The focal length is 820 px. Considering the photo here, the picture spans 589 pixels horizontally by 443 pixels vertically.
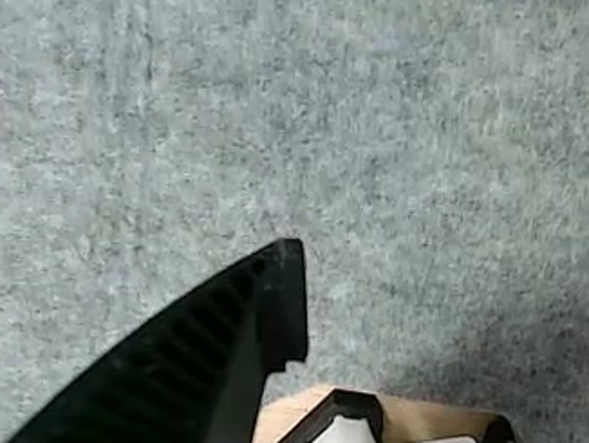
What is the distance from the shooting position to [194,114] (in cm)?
21.6

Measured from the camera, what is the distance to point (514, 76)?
206 millimetres

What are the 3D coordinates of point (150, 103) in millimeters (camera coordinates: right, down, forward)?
(-38, -31, 216)

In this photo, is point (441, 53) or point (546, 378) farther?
point (546, 378)

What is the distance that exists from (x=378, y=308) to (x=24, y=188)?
105 millimetres

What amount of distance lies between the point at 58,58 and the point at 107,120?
20 mm

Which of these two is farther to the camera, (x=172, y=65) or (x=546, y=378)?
(x=546, y=378)

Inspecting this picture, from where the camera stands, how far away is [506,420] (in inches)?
10.17

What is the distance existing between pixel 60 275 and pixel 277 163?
7.3 cm

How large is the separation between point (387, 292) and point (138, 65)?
0.094 metres

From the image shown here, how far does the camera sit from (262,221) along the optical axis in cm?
23.1

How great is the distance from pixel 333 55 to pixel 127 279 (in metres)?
0.090

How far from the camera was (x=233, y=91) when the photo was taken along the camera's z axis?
0.696 ft

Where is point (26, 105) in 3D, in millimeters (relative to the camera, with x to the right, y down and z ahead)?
(-70, -31, 219)

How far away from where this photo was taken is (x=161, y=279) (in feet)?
0.795

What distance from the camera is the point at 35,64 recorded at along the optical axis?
8.37 inches

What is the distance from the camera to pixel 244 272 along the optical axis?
4.65 inches

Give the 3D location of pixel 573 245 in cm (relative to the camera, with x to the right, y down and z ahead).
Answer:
(7.8, 0.7, 22.9)

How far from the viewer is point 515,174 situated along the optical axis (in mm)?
219

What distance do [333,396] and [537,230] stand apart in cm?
8.1
